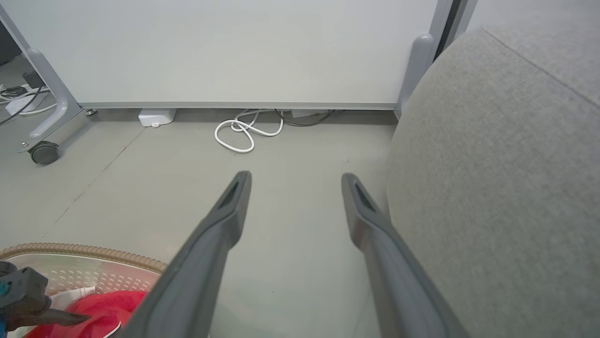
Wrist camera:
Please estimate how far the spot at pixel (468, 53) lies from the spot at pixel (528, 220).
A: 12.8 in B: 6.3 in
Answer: B
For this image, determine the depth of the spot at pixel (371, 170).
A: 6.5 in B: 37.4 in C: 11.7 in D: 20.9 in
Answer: D
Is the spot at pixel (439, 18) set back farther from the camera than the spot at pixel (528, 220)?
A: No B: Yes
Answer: B
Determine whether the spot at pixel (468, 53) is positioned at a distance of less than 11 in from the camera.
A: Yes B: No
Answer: A
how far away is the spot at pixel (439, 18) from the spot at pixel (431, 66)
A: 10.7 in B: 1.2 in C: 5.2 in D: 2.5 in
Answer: A
